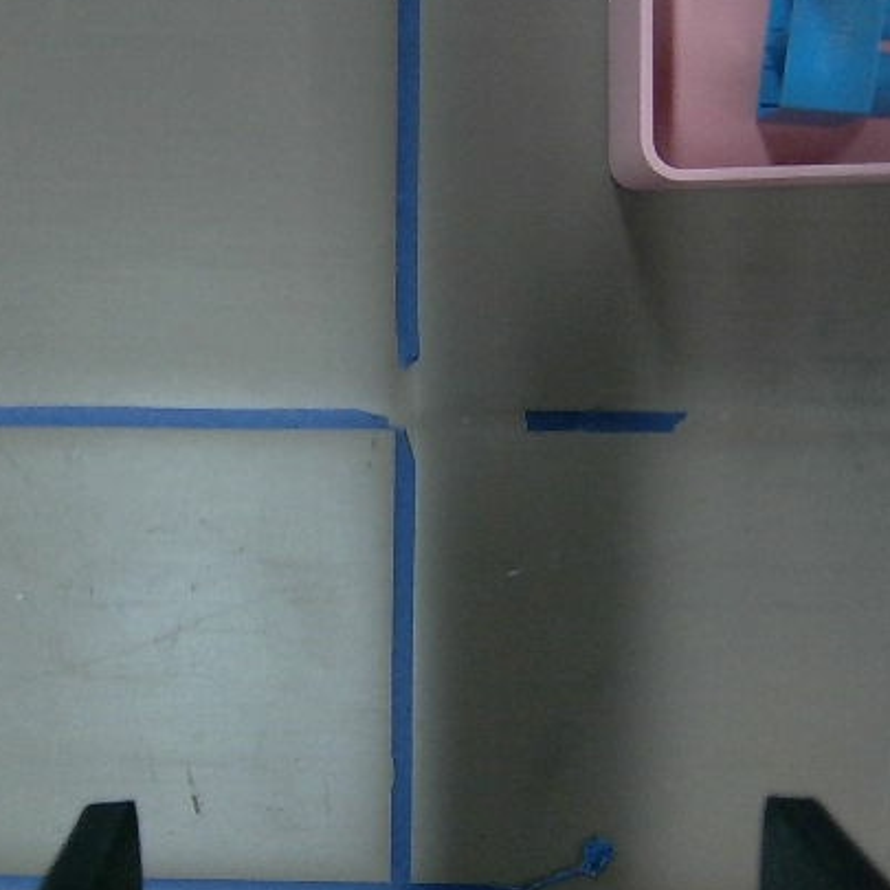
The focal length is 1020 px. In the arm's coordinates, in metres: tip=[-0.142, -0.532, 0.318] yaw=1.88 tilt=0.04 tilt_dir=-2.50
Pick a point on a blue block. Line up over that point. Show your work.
Blue block: at (833, 73)
Going straight down, the gripper lands at: (417, 513)
Offset right in the picture ≈ 0.175 m
Offset up in the picture ≈ 0.186 m
Picture right, in the arm's axes = (cos(yaw), sin(yaw)) = (cos(1.88), sin(1.88)) = (-0.304, 0.953)
Picture up, in the arm's axes = (-sin(yaw), cos(yaw)) = (-0.953, -0.304)
Move = offset right * picture right + offset up * picture up = 0.175 * (-0.304, 0.953) + 0.186 * (-0.953, -0.304) = (-0.230, 0.110) m
Target = tip + move = (-0.142, -0.532) + (-0.230, 0.110) = (-0.372, -0.422) m
Distance to move = sqrt((-0.230)^2 + 0.110^2) = 0.255 m
Already lined up (within 0.02 m)? 0.255 >= 0.02, so no
